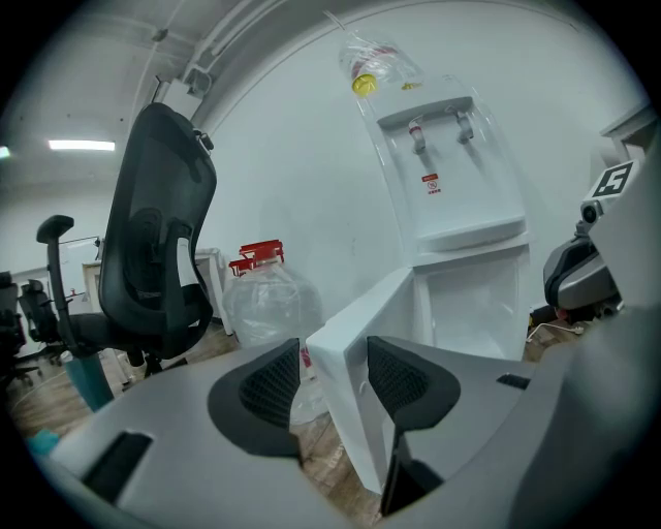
the spot at pixel (195,297) further from lens than the spot at pixel (445,162)
Answer yes or no. yes
Along the viewing direction, how far away is the spot at pixel (407,227)? I need it in m. Number only. 0.294
Is the spot at pixel (219,180) further away from the camera than the spot at pixel (322,200)? Answer yes or no. yes
Quick one: depth of the spot at pixel (348,159)? I need it in m. Number only. 0.616
Estimate depth: the spot at pixel (368,276). I need it in m. Number only. 0.648
How far does the spot at pixel (445,162) sit from the spot at pixel (195,297)? I need it in m. Number only. 0.781
